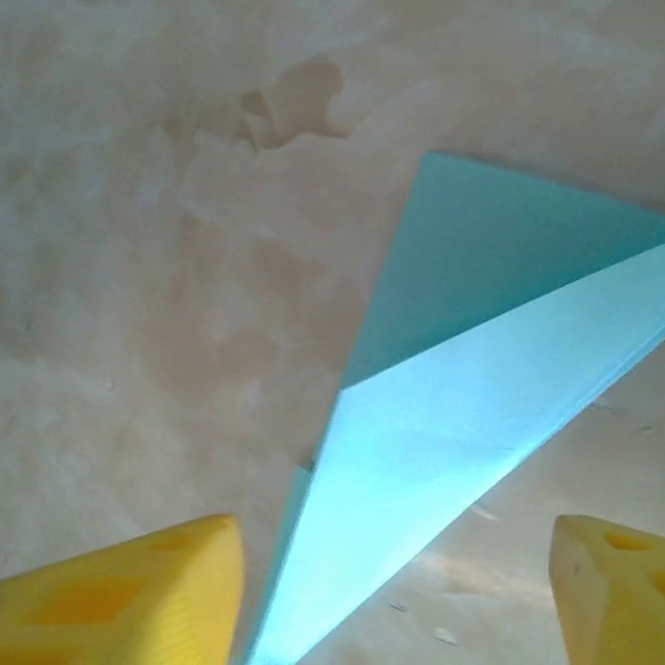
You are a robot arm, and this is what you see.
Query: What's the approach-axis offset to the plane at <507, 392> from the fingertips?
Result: 2.0 inches
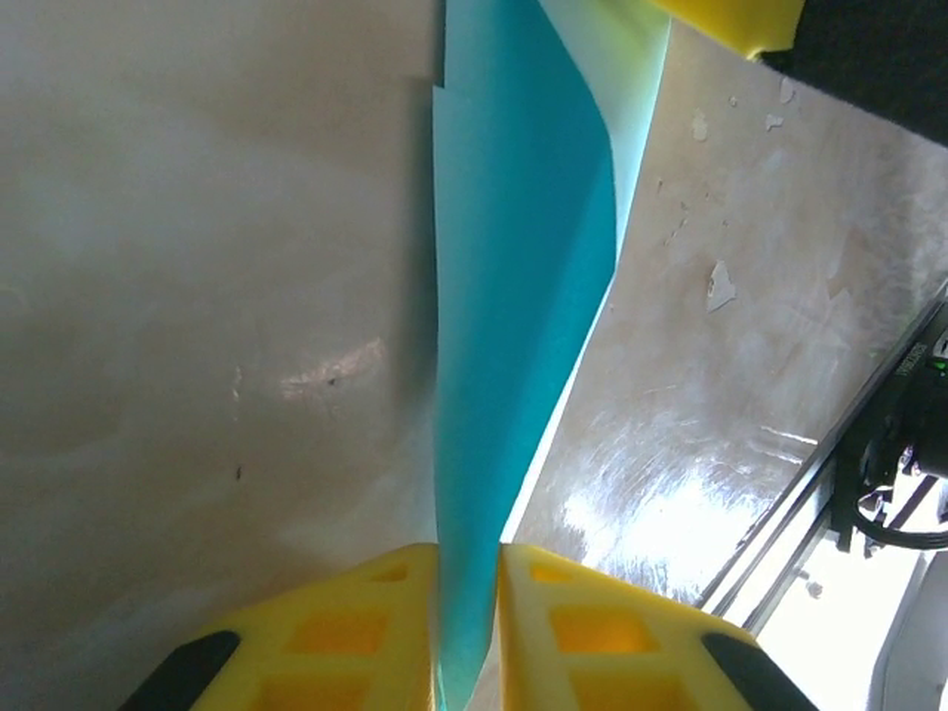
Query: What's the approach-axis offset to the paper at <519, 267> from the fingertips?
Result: 0.8 inches
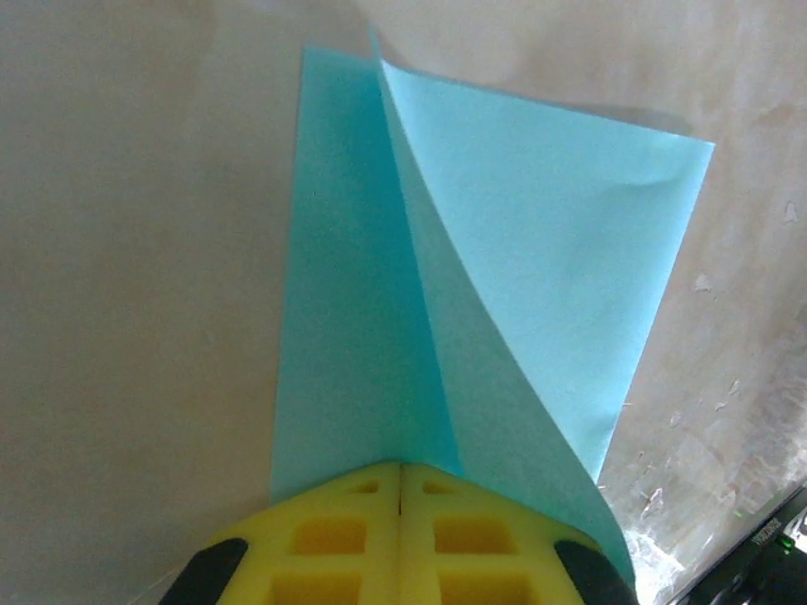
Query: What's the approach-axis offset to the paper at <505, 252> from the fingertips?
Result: 0.5 inches
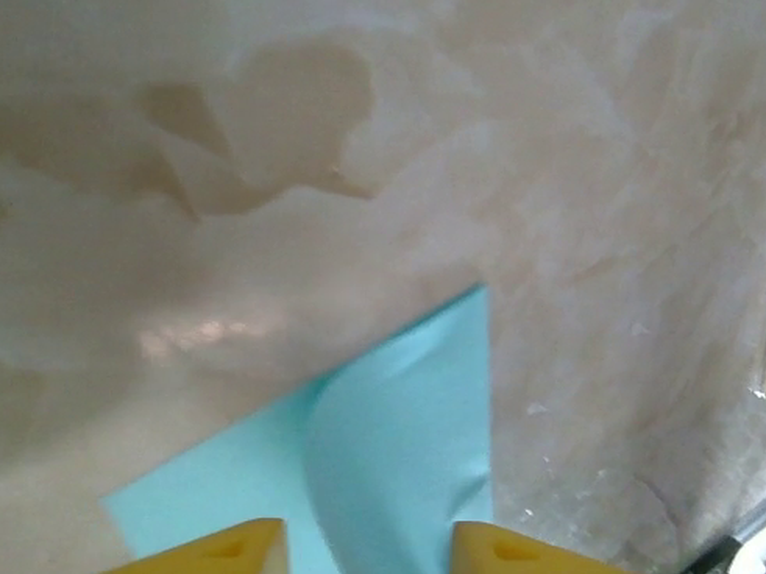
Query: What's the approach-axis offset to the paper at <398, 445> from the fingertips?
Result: 2.2 inches
